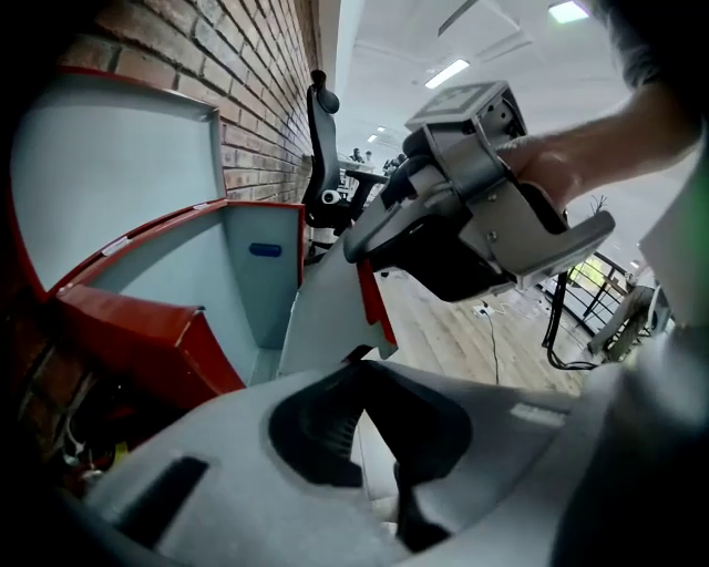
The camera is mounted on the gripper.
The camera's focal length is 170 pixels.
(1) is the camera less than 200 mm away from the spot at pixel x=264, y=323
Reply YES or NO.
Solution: NO
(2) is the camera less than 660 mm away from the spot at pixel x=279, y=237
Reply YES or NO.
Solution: YES
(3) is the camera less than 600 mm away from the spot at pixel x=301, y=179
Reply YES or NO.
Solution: NO
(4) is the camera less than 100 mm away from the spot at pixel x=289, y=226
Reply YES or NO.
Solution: NO
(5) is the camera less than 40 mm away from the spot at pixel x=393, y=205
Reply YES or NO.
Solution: NO
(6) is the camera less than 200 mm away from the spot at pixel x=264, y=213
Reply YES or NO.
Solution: NO
